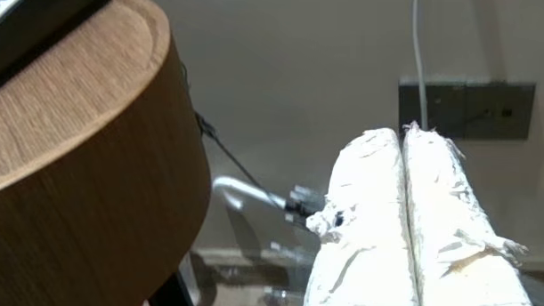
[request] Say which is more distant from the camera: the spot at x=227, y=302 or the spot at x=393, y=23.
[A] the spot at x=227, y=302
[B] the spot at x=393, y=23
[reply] A
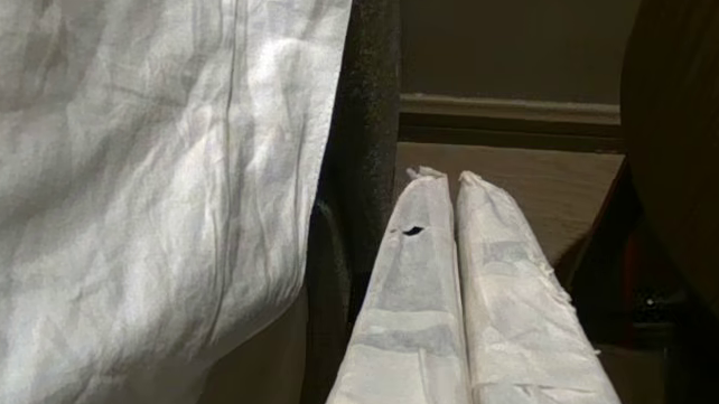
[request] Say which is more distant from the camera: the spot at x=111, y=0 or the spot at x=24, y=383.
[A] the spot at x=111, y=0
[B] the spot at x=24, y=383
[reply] A
